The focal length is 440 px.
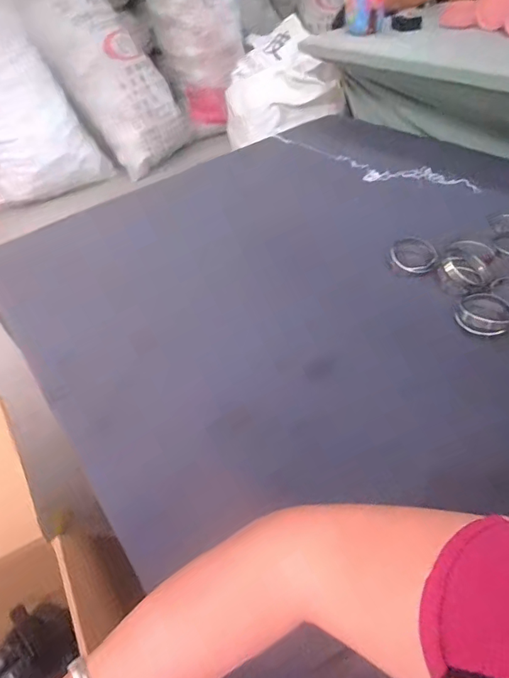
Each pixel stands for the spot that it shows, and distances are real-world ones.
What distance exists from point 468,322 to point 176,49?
2.228 metres

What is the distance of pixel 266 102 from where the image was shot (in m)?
1.305

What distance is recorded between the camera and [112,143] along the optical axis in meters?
2.034

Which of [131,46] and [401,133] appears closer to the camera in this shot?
[401,133]

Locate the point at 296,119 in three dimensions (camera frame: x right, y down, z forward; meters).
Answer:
(0.124, -0.643, 1.281)

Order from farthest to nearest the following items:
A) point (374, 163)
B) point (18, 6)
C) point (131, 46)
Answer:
1. point (131, 46)
2. point (18, 6)
3. point (374, 163)

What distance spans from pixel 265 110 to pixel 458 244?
861mm

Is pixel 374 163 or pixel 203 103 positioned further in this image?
pixel 203 103

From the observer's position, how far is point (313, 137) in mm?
1299

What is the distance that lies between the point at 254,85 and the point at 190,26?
1.044 metres

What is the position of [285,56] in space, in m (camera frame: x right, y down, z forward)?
(0.098, -0.888, 1.375)

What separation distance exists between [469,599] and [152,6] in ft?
8.293

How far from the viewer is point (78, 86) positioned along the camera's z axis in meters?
1.935

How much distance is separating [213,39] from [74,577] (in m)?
2.294

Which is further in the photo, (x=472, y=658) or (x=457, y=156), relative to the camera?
(x=457, y=156)

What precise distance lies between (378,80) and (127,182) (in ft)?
4.546

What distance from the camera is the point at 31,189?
1.978m

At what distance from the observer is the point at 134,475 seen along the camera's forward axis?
2.021ft

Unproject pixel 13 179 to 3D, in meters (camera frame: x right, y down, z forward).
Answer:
(-1.070, -0.707, 1.944)

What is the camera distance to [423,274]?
64.8cm

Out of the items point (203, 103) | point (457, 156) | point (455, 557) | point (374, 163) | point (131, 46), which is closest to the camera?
point (455, 557)

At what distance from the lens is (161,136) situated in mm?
2112

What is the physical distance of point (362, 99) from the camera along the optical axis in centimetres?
112.6
